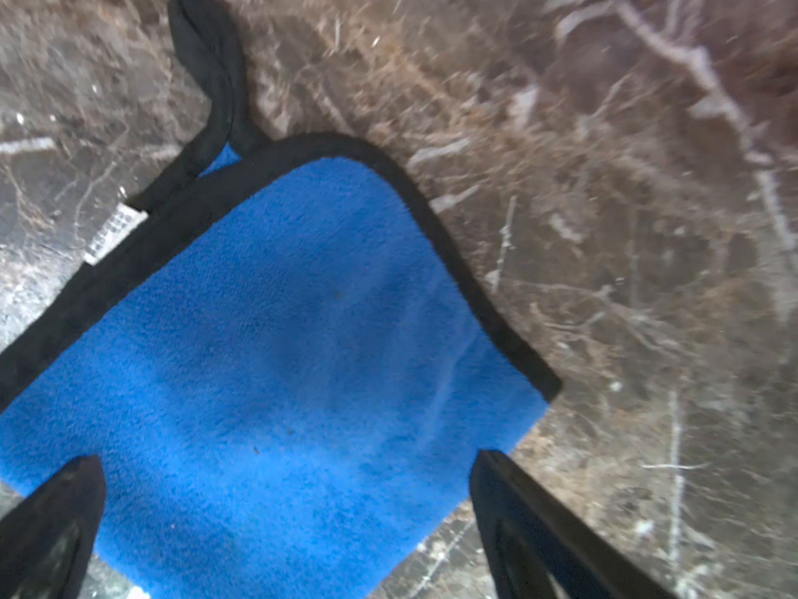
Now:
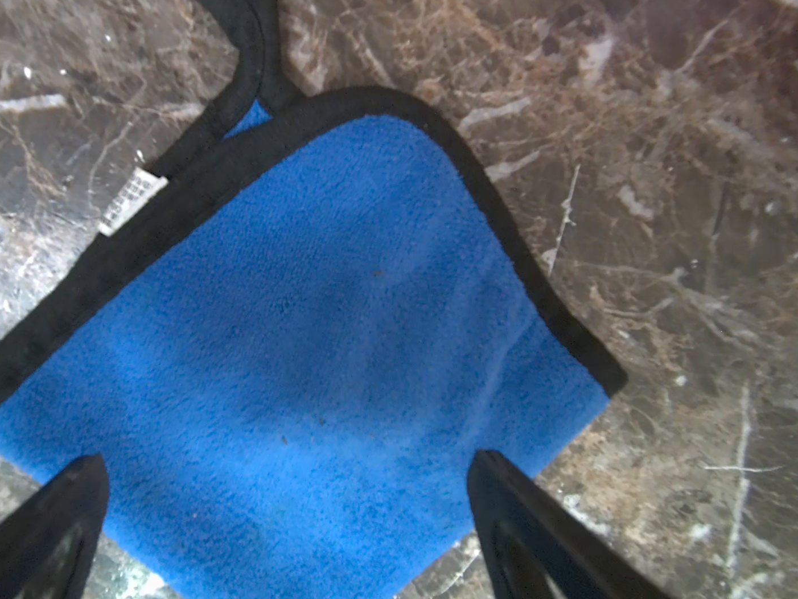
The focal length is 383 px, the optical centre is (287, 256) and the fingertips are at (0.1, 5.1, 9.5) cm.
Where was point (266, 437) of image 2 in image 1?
[239, 448]
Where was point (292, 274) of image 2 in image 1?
[262, 296]
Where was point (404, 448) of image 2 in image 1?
[367, 455]
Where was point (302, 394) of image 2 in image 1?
[271, 407]
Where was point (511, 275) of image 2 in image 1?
[456, 295]
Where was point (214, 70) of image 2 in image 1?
[190, 116]
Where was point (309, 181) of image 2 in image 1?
[274, 214]
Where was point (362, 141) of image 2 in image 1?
[319, 179]
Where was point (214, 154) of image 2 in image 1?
[189, 191]
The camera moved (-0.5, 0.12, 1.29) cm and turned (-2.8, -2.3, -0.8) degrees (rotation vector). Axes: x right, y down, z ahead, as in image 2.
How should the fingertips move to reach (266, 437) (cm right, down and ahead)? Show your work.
Match in image 1: (239, 448)
Lens distortion: small
With the camera's turn undone = (239, 448) rotated by (2.8, 2.3, 0.8) degrees = (253, 424)
Shift in x = 253 − 266 = -13 px
Pixels from centre = 253 − 287 = -34 px
Depth = (focal length × move right − pixels from centre × move ahead) / shift = (383 × (-0.5) − (-34) × 1.29) / (-13) = (-191.5 − (-43.86)) / (-13) = -147.64 / (-13) = 11.4 cm
Right of the camera ≈ -0.6 cm
Down from the camera ≈ 5.0 cm
From the fingertips = (right, down, depth) − fingertips = (-0.6, 5.0, 11.4) − (0.1, 5.1, 9.5) = (-0.7, -0.1, 1.9) cm
If I closed now, would that point be between the fingertips? no
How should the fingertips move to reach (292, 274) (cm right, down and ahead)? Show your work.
Match in image 1: (262, 296)
Lens distortion: small
With the camera's turn undone = (262, 296) rotated by (2.8, 2.3, 0.8) degrees = (277, 277)
Shift in x = 277 − 292 = -15 px
Pixels from centre = 277 − 287 = -10 px
Depth = (focal length × move right − pixels from centre × move ahead) / shift = (383 × (-0.5) − (-10) × 1.29) / (-15) = (-191.5 − (-12.9)) / (-15) = -178.6 / (-15) = 11.9 cm
Right of the camera = (x − centre x) × depth / focal length = (292 − 287) × 11.9 / 383 = 0.2 cm
Down from the camera = (y − centre y) × depth / focal length = (274 − 256) × 11.9 / 383 = 0.6 cm
From the fingertips = (right, down, depth) − fingertips = (0.2, 0.6, 11.9) − (0.1, 5.1, 9.5) = (0.1, -4.5, 2.4) cm
If I closed now, would that point be between the fingertips? no
